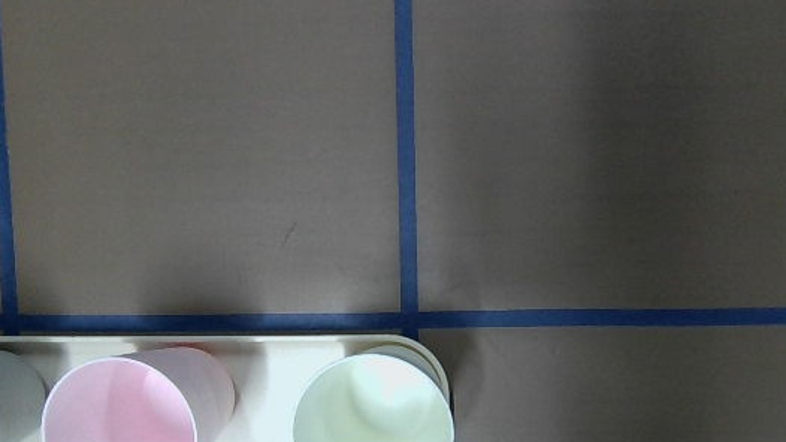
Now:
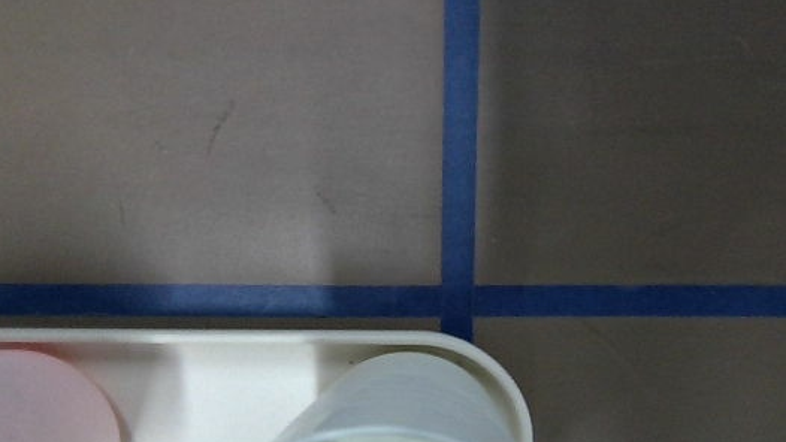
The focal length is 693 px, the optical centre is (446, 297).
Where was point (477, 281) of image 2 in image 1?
[419, 309]
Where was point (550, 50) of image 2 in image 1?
[451, 193]
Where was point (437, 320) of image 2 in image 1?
[399, 330]
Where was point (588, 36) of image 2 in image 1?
[469, 186]
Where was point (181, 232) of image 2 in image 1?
[269, 286]
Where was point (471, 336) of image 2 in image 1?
[417, 339]
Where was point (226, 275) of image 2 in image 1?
[291, 308]
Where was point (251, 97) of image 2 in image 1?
[305, 219]
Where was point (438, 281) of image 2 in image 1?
[399, 309]
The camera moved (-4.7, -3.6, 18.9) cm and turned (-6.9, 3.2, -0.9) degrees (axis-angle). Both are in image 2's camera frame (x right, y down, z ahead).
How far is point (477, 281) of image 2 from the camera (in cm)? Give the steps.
Match in image 1: (419, 309)
Lens distortion: small
Without the rotation = (419, 309) rotated by (6.9, -3.2, 0.9) degrees = (380, 224)
Parallax in x = 380 − 477 = -97 px
Pixels from centre = 380 − 446 = -66 px
Depth = (focal length × move right − pixels from centre × move ahead) ÷ parallax = (693 × (-4.7) − (-66) × 18.9) ÷ (-97) = (-3257.1 − (-1247.4)) ÷ (-97) = -2009.7 ÷ (-97) = 20.7 cm
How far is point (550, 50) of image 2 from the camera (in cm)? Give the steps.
Match in image 1: (451, 193)
Lens distortion: small
Without the rotation = (451, 193) rotated by (6.9, -3.2, 0.9) degrees = (414, 105)
Parallax in x = 414 − 550 = -136 px
Pixels from centre = 414 − 446 = -32 px
Depth = (focal length × move right − pixels from centre × move ahead) ÷ parallax = (693 × (-4.7) − (-32) × 18.9) ÷ (-136) = (-3257.1 − (-604.8)) ÷ (-136) = -2652.3 ÷ (-136) = 19.5 cm
